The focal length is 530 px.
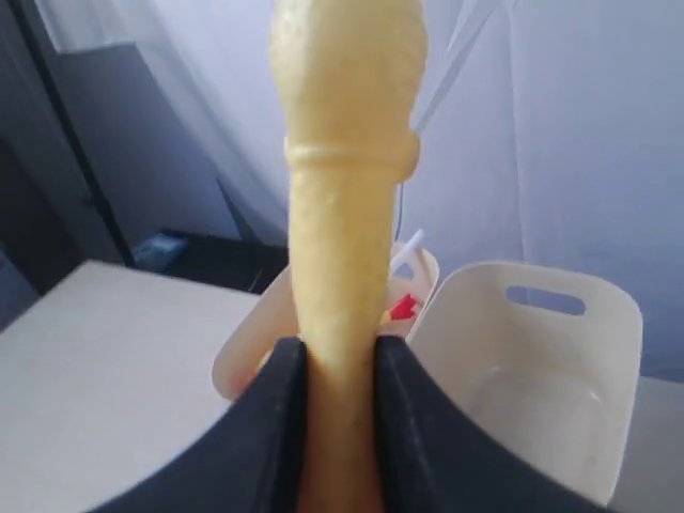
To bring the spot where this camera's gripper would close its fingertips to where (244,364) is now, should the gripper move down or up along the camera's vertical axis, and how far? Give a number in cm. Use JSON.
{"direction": "down", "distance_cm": 10.6}

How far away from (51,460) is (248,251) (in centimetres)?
65.8

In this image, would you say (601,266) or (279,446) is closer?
(279,446)

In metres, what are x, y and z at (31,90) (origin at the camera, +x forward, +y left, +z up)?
(1.518, 0.881, 0.411)

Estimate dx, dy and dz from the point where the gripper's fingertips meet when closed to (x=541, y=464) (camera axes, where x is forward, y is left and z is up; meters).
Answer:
(0.393, -0.195, -0.190)

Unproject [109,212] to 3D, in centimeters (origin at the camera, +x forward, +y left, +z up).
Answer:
(110.0, 47.8, 4.6)

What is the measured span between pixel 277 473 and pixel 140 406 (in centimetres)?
71.1

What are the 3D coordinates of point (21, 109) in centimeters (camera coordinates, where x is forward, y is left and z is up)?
(160.3, 95.9, 37.6)

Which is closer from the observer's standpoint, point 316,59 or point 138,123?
point 316,59

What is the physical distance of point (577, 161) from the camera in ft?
1.934

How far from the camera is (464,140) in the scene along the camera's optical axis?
0.644m

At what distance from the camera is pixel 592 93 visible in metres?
0.539

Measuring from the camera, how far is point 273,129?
0.817 metres

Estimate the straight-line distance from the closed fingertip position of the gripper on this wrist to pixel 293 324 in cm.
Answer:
50.1

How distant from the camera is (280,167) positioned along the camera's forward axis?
33.93 inches

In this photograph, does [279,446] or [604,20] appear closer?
[279,446]

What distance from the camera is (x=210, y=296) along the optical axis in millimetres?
861

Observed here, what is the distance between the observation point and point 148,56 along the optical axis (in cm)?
96.2

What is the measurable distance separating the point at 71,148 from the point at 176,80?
250mm

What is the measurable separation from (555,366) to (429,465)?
56.9 centimetres

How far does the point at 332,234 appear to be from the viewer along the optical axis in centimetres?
11.3

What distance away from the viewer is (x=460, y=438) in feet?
0.248

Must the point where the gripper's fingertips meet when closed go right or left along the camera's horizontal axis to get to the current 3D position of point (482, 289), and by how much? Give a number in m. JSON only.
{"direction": "right", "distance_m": 0.153}

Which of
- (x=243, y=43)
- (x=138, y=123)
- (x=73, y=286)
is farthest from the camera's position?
(x=138, y=123)

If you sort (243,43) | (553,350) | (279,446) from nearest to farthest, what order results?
(279,446) < (553,350) < (243,43)

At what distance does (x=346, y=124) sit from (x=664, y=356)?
722 millimetres
